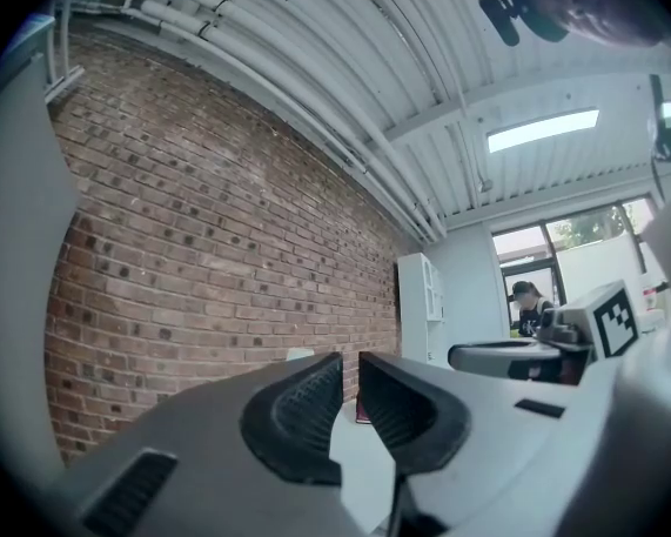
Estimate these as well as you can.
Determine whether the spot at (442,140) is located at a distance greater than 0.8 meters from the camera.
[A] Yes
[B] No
[A]
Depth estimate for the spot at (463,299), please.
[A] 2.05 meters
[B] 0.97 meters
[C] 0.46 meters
[A]
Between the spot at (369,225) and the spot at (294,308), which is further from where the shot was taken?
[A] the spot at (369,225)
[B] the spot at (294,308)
[A]
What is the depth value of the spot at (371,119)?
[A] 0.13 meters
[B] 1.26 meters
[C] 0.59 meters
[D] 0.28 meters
[B]
